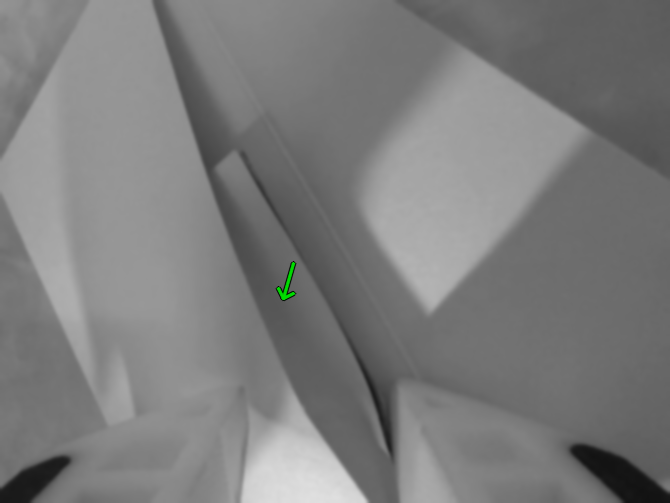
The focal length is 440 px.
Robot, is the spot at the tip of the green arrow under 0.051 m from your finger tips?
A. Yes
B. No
A.
